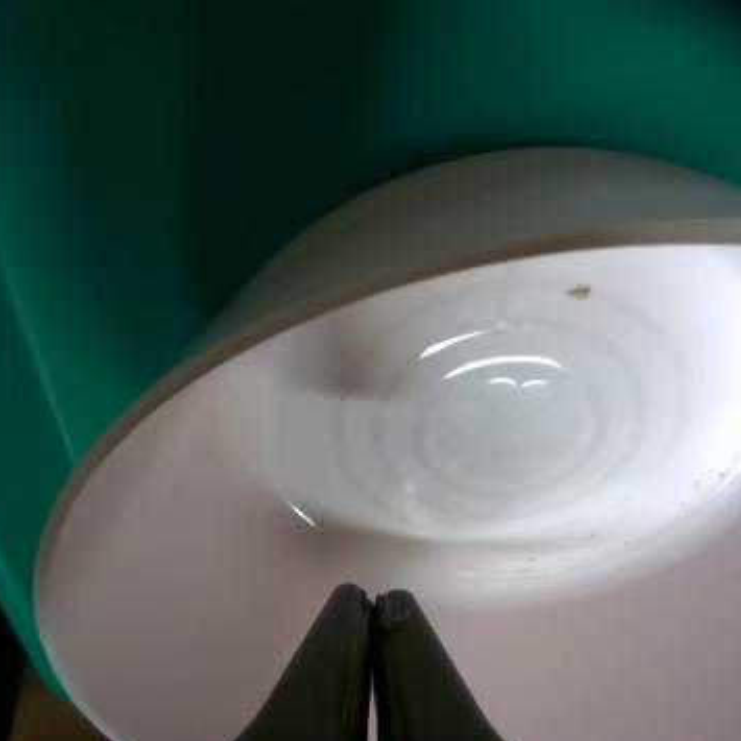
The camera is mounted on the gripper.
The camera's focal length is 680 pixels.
**Question:** How far apart are the jaw tips and the bowl at 616,405? Reply in plain English.
**Answer:** Looks like 5.3 cm.

